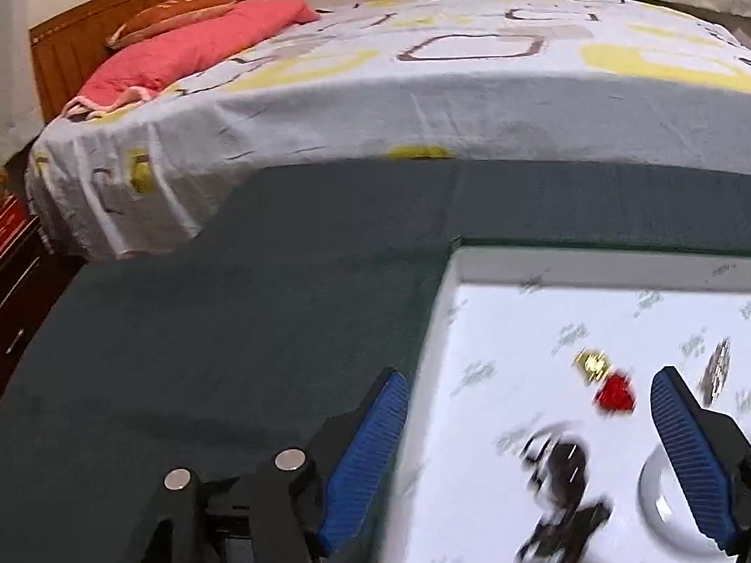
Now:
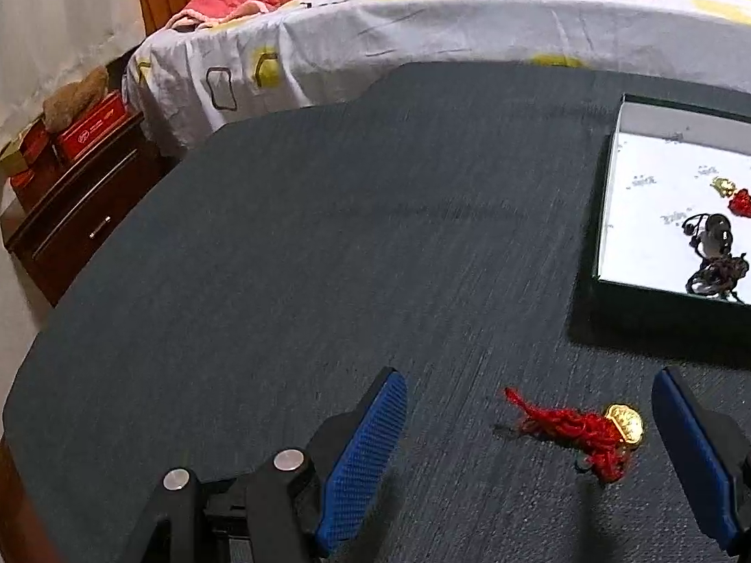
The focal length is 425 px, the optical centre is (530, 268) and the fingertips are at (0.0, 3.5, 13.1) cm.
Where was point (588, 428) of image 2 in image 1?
out of view
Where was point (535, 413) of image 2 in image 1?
out of view
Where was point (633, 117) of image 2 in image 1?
[472, 265]
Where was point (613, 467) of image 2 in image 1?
out of view
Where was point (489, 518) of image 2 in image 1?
out of view
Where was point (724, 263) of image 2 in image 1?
[568, 526]
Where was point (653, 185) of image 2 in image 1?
[491, 380]
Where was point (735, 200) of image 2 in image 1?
[604, 391]
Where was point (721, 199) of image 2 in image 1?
[585, 389]
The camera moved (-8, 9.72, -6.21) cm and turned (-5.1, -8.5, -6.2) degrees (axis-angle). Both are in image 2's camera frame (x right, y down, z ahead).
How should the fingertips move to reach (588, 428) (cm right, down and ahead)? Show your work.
Match in image 1: out of view, so can't triangulate
Depth by eye ≈ 16.0 cm
Right of the camera ≈ 2.3 cm
Down from the camera ≈ 6.4 cm
From the fingertips = (right, down, depth) − fingertips = (2.3, 6.4, 16.0) − (0.0, 3.5, 13.1) = (2.3, 2.9, 2.9) cm
Would closing now pinch that exact spot? no
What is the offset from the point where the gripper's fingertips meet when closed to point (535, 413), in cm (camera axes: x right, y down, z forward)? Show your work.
Match in image 1: out of view, so can't triangulate
Depth by eye ≈ 16.0 cm
Right of the camera ≈ 0.2 cm
Down from the camera ≈ 5.7 cm
From the fingertips = (right, down, depth) − fingertips = (0.2, 5.7, 16.0) − (0.0, 3.5, 13.1) = (0.2, 2.2, 2.9) cm
Would closing now pinch that exact spot? no
